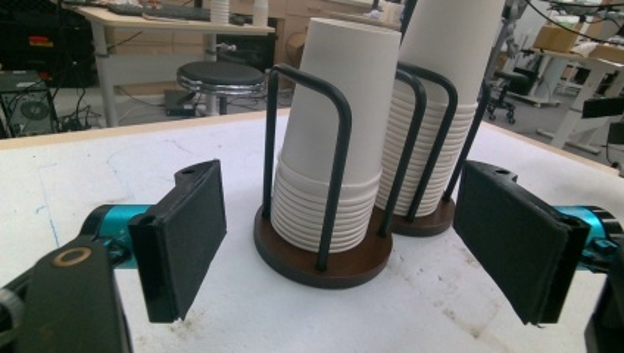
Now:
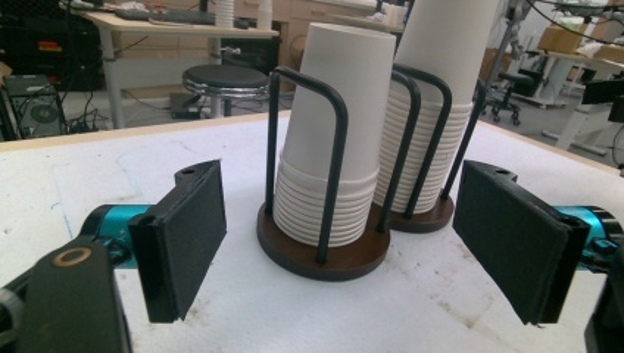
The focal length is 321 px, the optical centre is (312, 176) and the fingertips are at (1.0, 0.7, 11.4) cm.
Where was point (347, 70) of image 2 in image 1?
[349, 67]
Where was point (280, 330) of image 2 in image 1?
[278, 342]
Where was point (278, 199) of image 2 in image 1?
[276, 203]
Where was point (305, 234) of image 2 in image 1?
[305, 240]
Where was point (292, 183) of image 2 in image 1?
[290, 186]
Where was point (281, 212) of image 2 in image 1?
[280, 216]
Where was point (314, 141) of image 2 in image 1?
[314, 143]
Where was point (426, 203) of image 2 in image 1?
[428, 206]
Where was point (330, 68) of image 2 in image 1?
[332, 65]
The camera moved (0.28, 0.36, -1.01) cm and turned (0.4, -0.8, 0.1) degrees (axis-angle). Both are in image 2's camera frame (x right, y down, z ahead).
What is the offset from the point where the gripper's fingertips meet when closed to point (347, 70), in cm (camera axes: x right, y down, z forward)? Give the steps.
Same point in image 1: (349, 67)
Lens distortion: small
Without the rotation = (349, 67) rotated by (-0.4, 0.8, -0.1) degrees = (353, 69)
Parallax in x = 353 − 347 = 6 px, too small to triangulate
Depth by eye ≈ 18.2 cm
Right of the camera = (x − centre x) × depth ÷ focal length = (347 − 312) × 18.2 ÷ 321 = 2.0 cm
Down from the camera = (y − centre y) × depth ÷ focal length = (70 − 176) × 18.2 ÷ 321 = -6.0 cm
Offset = (right, down, depth) − fingertips = (2.0, -6.0, 18.2) − (1.0, 0.7, 11.4) = (1.0, -6.7, 6.8) cm
Between the fingers? no
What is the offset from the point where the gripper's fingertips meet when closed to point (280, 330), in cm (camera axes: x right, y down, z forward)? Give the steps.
Same point in image 1: (278, 342)
Lens distortion: small
Without the rotation = (278, 342) rotated by (-0.4, 0.8, -0.1) degrees = (283, 345)
Parallax in y = 345 − 330 = 15 px
Pixels from centre = 345 − 176 = 169 px
Depth = (focal length × move down − pixels from centre × move ahead) ÷ parallax = (321 × 0.36 − 169 × (-1.01)) ÷ 15 = (115.56 − (-170.69)) ÷ 15 = 286.25 ÷ 15 = 19.1 cm
Right of the camera = (x − centre x) × depth ÷ focal length = (280 − 312) × 19.1 ÷ 321 = -1.9 cm
Down from the camera = (y − centre y) × depth ÷ focal length = (330 − 176) × 19.1 ÷ 321 = 9.2 cm
Offset = (right, down, depth) − fingertips = (-1.9, 9.2, 19.1) − (1.0, 0.7, 11.4) = (-2.9, 8.5, 7.7) cm
Between the fingers? no
